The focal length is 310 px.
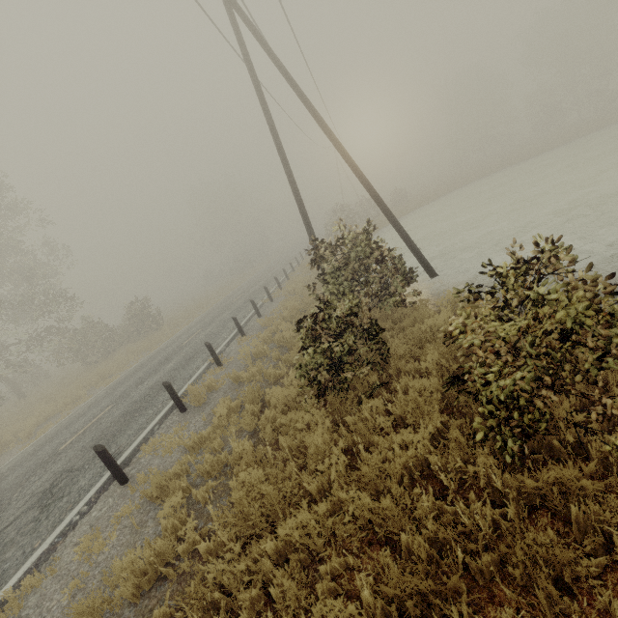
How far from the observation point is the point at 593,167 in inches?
688

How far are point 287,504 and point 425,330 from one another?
4.56 metres

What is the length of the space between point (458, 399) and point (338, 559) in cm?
251

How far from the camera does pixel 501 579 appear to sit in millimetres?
2857

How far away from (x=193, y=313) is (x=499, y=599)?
2775 centimetres

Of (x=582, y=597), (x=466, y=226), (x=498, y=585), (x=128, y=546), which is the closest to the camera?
(x=582, y=597)

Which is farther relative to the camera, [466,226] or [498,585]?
[466,226]

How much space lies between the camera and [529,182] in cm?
2139

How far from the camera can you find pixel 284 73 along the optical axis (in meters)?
9.87

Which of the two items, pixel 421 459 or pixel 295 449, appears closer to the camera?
pixel 421 459

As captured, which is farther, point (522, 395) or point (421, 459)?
point (421, 459)

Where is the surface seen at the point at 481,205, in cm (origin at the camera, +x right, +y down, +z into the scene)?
(1172, -706, 2102)

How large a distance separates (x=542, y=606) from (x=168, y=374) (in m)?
12.5

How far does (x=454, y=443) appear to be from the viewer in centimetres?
363

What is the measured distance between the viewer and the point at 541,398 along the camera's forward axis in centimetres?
418

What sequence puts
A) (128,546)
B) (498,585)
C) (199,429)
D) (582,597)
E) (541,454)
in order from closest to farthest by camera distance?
(582,597) → (498,585) → (541,454) → (128,546) → (199,429)

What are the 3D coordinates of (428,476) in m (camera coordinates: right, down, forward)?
(1.59, 2.23, 4.11)

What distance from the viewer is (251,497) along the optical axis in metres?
4.48

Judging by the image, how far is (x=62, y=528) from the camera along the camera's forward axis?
19.5 feet

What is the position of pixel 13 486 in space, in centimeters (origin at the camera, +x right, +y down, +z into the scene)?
(-818, 490, 854)

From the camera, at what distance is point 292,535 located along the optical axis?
142 inches
